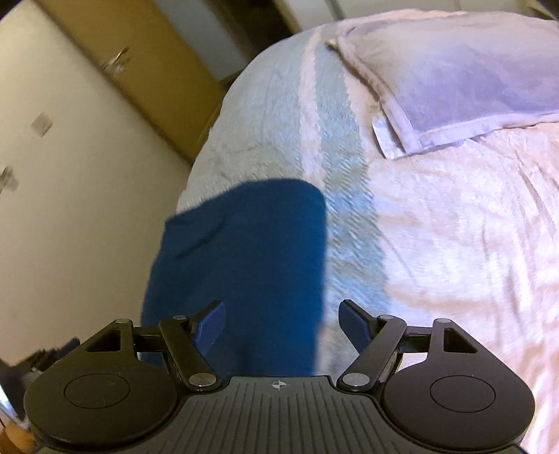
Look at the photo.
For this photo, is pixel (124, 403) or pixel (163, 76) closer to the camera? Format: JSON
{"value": "pixel (124, 403)"}
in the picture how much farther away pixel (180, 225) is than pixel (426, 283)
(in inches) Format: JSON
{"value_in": 4.8}
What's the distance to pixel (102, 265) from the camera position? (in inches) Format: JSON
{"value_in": 40.7}
